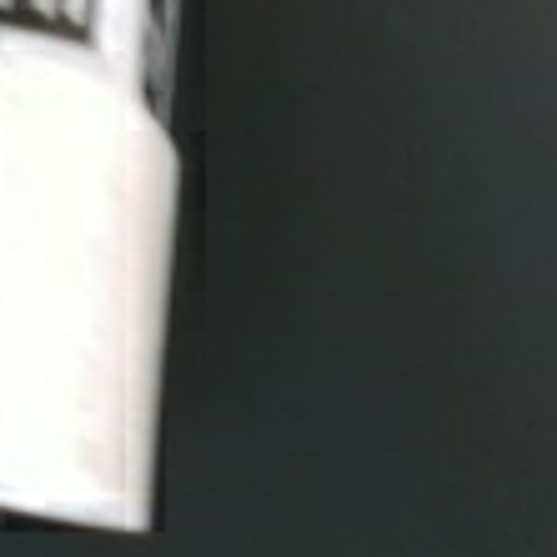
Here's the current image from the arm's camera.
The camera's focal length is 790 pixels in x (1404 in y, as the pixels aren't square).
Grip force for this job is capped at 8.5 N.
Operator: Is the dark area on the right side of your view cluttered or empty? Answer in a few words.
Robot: Empty
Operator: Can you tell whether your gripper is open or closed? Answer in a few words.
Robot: No, can't tell from this view
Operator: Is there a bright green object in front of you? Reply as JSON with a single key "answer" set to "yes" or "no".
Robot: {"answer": "no"}
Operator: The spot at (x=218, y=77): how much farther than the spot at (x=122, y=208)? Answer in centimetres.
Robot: Around 3.9 cm
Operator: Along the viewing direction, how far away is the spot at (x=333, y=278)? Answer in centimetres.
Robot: Around 16.6 cm
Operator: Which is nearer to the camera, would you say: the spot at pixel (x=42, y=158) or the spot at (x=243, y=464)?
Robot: The spot at pixel (x=42, y=158)
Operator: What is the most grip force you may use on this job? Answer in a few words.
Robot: 8.5 N
